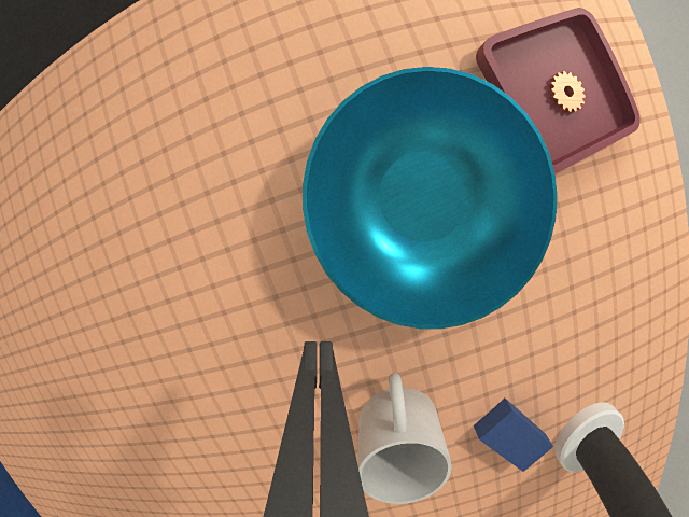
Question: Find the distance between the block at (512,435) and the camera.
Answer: Around 0.31 m

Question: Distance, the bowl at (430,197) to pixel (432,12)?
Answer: Around 0.16 m

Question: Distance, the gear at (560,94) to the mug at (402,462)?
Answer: Around 0.36 m

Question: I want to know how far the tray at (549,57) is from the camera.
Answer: Around 0.25 m

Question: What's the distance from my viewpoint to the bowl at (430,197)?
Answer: Around 0.28 m

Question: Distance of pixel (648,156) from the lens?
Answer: Around 0.27 m

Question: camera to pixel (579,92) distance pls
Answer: Around 0.25 m

